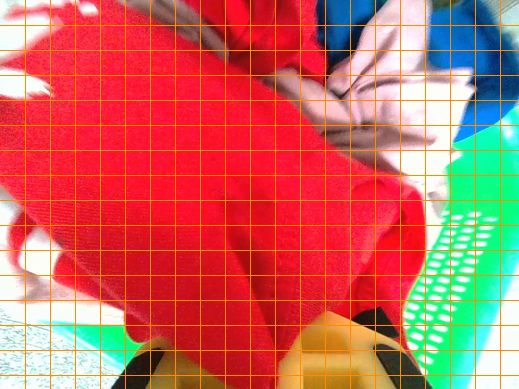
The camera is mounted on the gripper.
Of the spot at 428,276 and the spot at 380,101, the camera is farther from the spot at 428,276.
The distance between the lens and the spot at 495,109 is 18.9 cm.
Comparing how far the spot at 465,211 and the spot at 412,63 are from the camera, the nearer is the spot at 412,63.
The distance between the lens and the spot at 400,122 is 16.2 cm.
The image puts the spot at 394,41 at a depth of 15.4 cm.
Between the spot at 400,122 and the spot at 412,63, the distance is 3.0 cm.
